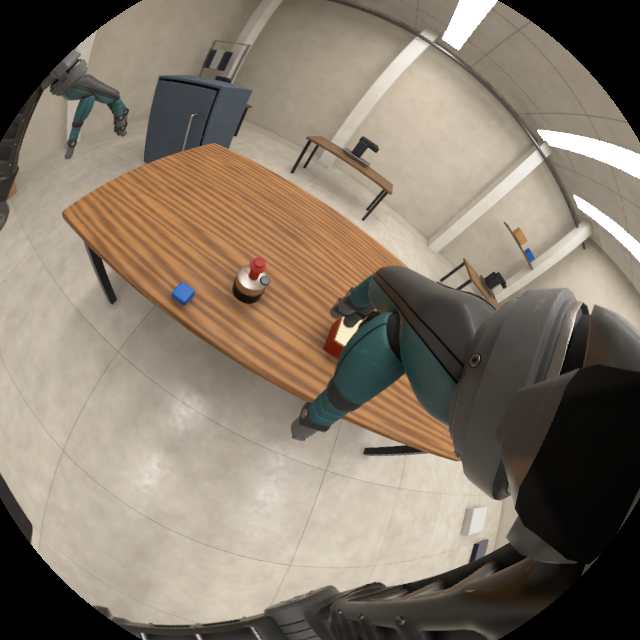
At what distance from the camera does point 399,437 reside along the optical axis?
0.766m

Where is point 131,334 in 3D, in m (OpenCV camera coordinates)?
(-1.222, 0.094, 1.062)

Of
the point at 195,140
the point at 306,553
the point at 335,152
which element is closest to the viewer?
the point at 306,553

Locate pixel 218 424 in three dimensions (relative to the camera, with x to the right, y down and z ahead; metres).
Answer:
(-0.612, 0.630, 1.132)

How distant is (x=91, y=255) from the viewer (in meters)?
0.664

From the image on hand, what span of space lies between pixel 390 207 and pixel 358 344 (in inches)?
223.13

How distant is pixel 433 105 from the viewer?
2.556 m

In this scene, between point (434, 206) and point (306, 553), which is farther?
point (434, 206)

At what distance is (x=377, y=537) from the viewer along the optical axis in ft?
3.724

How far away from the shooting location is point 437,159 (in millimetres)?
3460

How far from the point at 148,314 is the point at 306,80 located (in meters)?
5.611

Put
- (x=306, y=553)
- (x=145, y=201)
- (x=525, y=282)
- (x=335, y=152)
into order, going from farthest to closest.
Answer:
1. (x=525, y=282)
2. (x=335, y=152)
3. (x=306, y=553)
4. (x=145, y=201)

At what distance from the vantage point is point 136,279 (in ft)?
1.755

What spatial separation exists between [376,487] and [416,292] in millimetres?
1936

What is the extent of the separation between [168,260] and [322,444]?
1.439 metres

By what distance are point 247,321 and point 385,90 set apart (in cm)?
485.7

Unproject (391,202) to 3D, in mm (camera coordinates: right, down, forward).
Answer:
(1731, -2845, 4633)

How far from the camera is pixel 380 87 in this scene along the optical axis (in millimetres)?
2361

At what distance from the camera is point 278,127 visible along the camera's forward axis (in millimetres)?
3871

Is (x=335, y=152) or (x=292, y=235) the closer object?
(x=292, y=235)

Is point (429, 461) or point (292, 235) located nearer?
point (292, 235)

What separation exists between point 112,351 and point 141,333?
245 millimetres

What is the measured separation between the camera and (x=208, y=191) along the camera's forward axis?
0.873 meters
